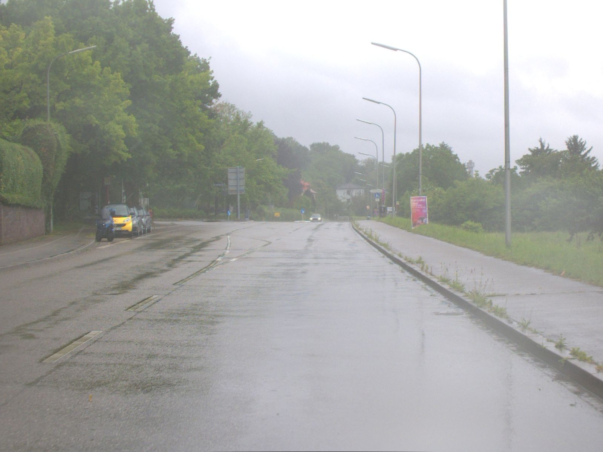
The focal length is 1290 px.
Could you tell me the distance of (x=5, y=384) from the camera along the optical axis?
10.6 metres

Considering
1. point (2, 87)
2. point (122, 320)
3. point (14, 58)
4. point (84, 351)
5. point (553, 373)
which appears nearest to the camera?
point (553, 373)

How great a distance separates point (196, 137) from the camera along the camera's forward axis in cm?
7777

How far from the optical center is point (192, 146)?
254 feet

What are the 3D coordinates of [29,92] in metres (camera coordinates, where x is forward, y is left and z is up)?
(54.51, 11.47, 5.61)

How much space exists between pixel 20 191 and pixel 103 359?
106 feet

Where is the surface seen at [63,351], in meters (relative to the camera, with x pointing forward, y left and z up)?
(13.33, 2.45, -1.28)

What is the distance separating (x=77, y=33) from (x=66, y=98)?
7.54 meters

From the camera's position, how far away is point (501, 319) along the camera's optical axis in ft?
52.5

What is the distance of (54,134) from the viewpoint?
55841 mm

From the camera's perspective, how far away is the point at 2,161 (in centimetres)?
4273

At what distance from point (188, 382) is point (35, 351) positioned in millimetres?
2905

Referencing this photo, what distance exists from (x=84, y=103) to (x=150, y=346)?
5130 cm

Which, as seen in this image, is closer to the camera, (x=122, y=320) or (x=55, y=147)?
(x=122, y=320)

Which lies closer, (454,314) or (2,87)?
(454,314)

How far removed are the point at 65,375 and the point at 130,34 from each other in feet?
209

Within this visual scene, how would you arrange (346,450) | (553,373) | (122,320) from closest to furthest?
(346,450)
(553,373)
(122,320)

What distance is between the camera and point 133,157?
70.7 m

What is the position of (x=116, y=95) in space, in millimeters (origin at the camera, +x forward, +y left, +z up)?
(63792, 9136, 6413)

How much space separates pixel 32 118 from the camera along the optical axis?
2461 inches

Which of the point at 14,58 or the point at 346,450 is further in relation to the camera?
the point at 14,58

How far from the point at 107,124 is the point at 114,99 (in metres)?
1.86

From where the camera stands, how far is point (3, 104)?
2101 inches
